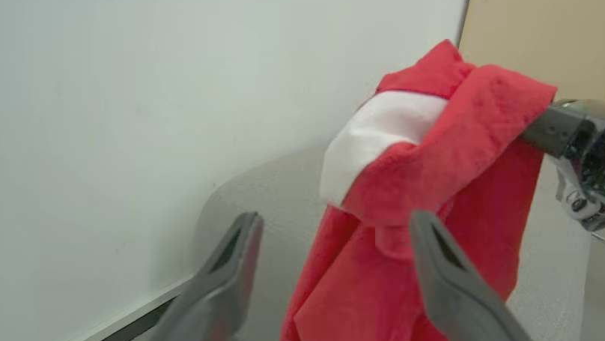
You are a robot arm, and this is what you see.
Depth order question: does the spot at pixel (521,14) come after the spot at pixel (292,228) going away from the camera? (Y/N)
Y

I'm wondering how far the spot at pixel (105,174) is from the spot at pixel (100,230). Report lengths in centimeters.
9.6 centimeters

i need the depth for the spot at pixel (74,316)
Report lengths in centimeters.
61.5 centimeters

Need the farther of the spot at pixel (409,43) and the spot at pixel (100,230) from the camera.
the spot at pixel (409,43)

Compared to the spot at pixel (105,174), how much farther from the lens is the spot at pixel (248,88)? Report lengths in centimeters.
17.5 centimeters

